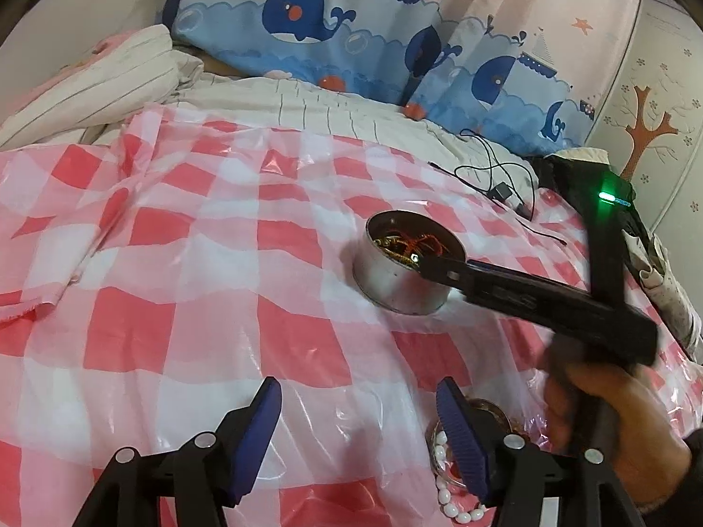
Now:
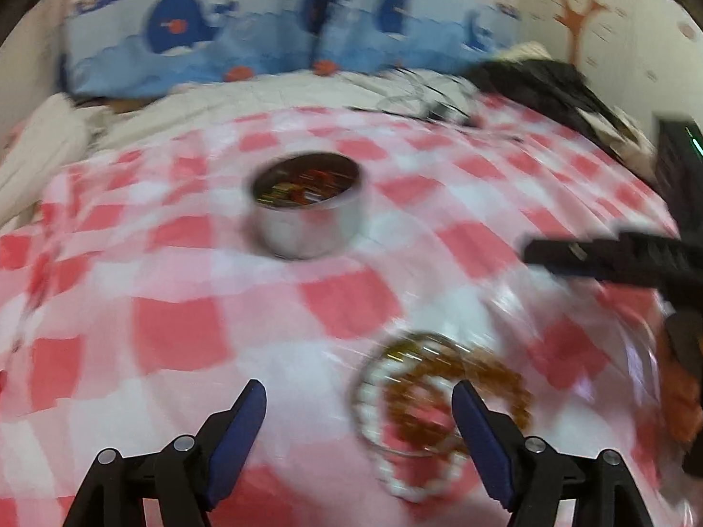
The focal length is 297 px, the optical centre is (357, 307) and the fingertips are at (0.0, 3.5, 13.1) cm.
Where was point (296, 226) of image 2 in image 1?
[398, 279]
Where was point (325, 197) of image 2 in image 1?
[421, 259]
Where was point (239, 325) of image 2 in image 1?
[351, 355]
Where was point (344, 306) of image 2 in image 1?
[425, 361]
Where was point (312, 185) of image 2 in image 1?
[416, 246]
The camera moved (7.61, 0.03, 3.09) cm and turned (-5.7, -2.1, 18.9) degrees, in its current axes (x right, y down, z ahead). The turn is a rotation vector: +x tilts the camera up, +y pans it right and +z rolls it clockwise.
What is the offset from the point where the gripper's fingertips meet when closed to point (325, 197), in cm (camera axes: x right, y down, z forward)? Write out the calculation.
Match in image 1: (421, 259)
Lens distortion: small
Without the rotation = (421, 259) rotated by (5.7, 2.1, -18.9) degrees = (409, 207)
Shift in x = 409 − 325 = 84 px
Pixels from centre = 409 − 357 = 52 px
Depth = (focal length × move right − pixels from centre × move ahead) ÷ shift = (297 × 7.61 − 52 × 3.09) ÷ 84 = (2260.17 − 160.68) ÷ 84 = 2099.49 ÷ 84 = 25.0 cm
Right of the camera ≈ -2.8 cm
Down from the camera ≈ -9.9 cm
Offset = (right, down, depth) − fingertips = (-2.8, -9.9, 25.0) − (0.0, 3.5, 13.1) = (-2.8, -13.4, 11.9) cm
Between the fingers? no
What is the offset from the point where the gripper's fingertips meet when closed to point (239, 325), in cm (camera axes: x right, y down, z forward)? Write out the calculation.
Match in image 1: (351, 355)
Lens distortion: small
Without the rotation = (351, 355) rotated by (5.7, 2.1, -18.9) degrees = (373, 323)
Shift in x = 373 − 239 = 134 px
Pixels from centre = 373 − 357 = 16 px
Depth = (focal length × move right − pixels from centre × move ahead) ÷ shift = (297 × 7.61 − 16 × 3.09) ÷ 134 = (2260.17 − 49.44) ÷ 134 = 2210.73 ÷ 134 = 16.5 cm
Right of the camera ≈ -7.0 cm
Down from the camera ≈ 1.0 cm
Offset = (right, down, depth) − fingertips = (-7.0, 1.0, 16.5) − (0.0, 3.5, 13.1) = (-7.0, -2.5, 3.4) cm
Between the fingers? no
